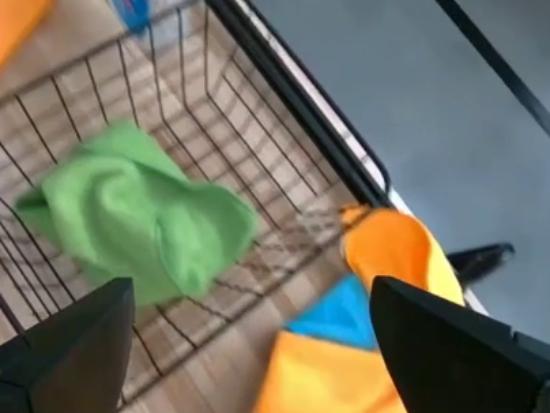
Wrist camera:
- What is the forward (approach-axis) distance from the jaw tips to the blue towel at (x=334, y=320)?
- around 25.7 centimetres
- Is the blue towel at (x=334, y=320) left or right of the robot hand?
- right
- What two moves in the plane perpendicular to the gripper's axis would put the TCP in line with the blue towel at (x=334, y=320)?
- right by 10.0 centimetres; down by 17.6 centimetres
